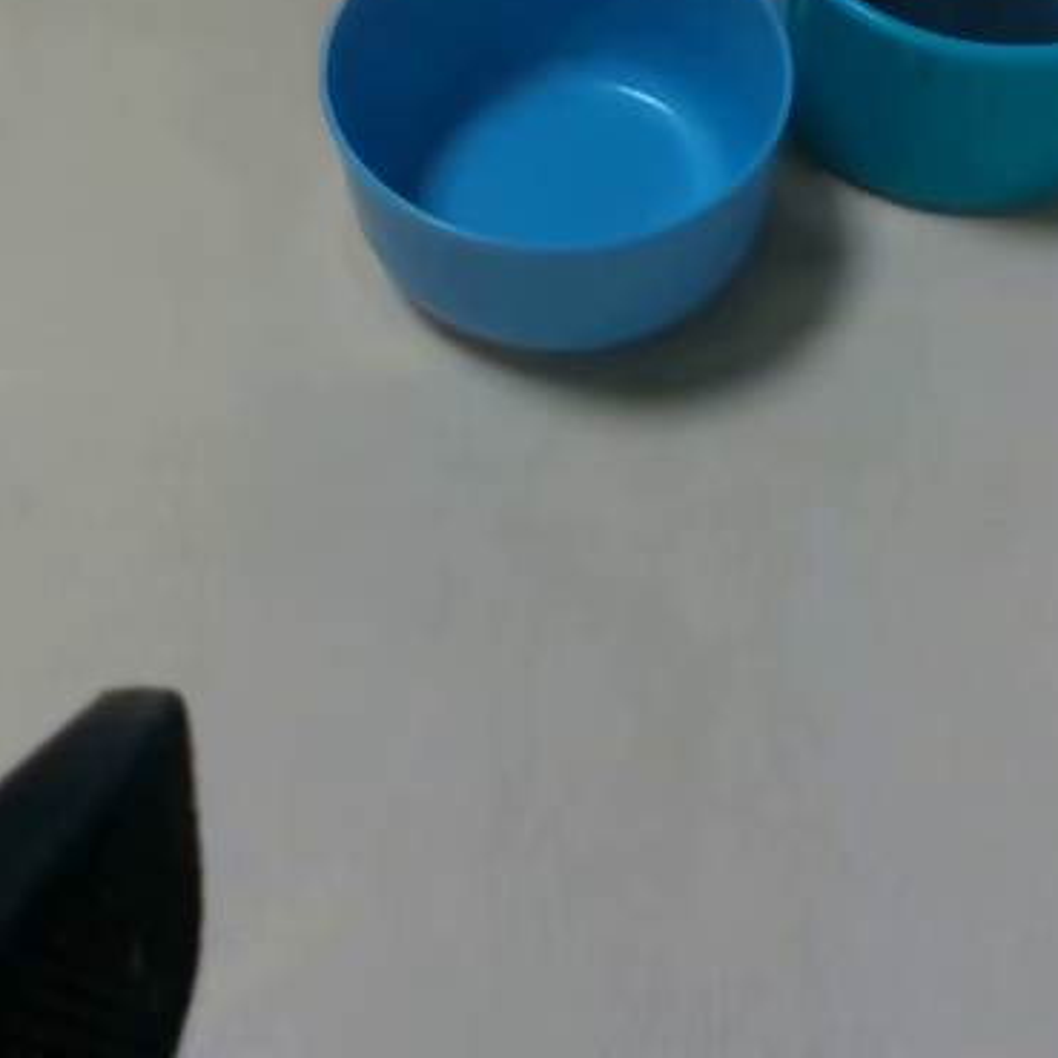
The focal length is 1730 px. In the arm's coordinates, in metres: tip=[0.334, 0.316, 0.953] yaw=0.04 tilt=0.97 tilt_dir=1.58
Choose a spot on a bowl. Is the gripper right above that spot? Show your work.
Bowl: pixel (557, 121)
Spot straight below the gripper: below the image
Gap right in the image ≈ -0.004 m
Gap up in the image ≈ 0.269 m
Image right, in the arm's axes = (cos(yaw), sin(yaw)) = (cos(0.04), sin(0.04)) = (0.999, 0.040)
Image up, in the arm's axes = (-sin(yaw), cos(yaw)) = (-0.040, 0.999)
Move = gap right × image right + gap up × image up = -0.004 × (0.999, 0.040) + 0.269 × (-0.040, 0.999) = (-0.015, 0.269) m
Goal = tip + move = (0.334, 0.316) + (-0.015, 0.269) = (0.319, 0.585) m
Length of the move = √((-0.015)² + 0.269²) = 0.269 m
Lined up (within 0.02 m)? 0.269 ≥ 0.02, so no
